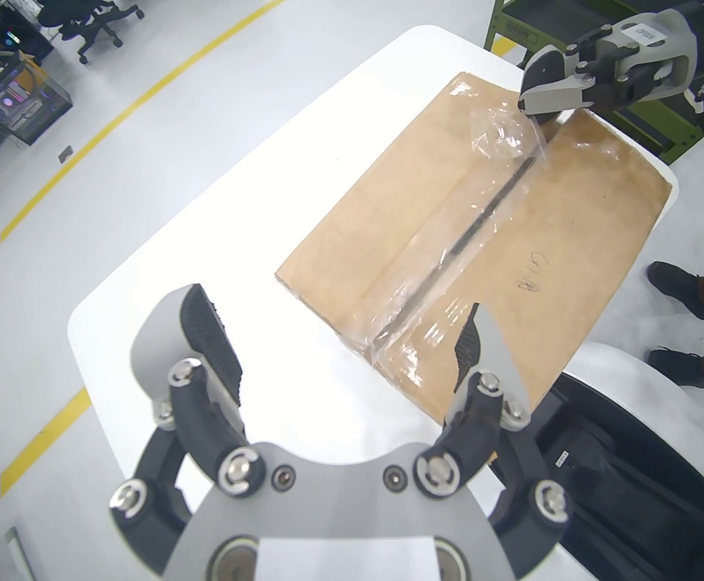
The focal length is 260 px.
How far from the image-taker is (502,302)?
0.701 ft

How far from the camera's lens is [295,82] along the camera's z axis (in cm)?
146.4

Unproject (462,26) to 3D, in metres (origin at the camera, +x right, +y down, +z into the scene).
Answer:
(0.695, -1.528, 1.385)

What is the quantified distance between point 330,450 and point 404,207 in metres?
0.33

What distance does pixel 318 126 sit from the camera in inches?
19.92

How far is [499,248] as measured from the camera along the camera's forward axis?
226 mm

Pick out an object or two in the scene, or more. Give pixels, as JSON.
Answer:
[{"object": "clear tape", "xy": [440, 259]}]

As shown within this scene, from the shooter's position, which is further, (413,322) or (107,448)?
(107,448)

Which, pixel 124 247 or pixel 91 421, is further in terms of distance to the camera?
pixel 124 247

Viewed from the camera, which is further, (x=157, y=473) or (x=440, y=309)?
(x=440, y=309)

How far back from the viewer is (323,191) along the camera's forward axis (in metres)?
0.47

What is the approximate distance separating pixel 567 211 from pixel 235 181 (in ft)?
1.71

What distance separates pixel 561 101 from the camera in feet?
0.65

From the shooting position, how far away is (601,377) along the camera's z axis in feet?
1.81

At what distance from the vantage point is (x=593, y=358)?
571mm

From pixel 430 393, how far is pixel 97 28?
11.562 feet

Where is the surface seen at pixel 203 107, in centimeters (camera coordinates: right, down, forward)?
(-83.3, -112.2, 152.4)

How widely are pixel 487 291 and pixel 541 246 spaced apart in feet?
0.21
